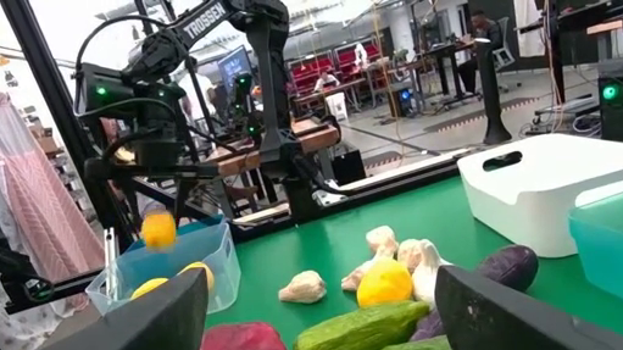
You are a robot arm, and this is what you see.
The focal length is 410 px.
Prompt: Which direction, left or right, would a camera pan that heads away from the teal bin at (612, 257)?
Response: left

Prompt: Pulled directly away from the camera, would the garlic bulb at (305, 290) lead the way ahead of the cucumber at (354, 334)?
Response: yes

Prompt: Suppose the teal bin at (612, 257) gets bumped rightward in the photo. Does that move it toward the centre?
Response: no

Prompt: Someone who gets it wrong says the cucumber is on which side of the gripper in the camera view, right or left?
Response: left

Prompt: Would at least one of these be false in the camera view: 'the cucumber is left of the gripper', 'the gripper is right of the cucumber'?
Response: yes

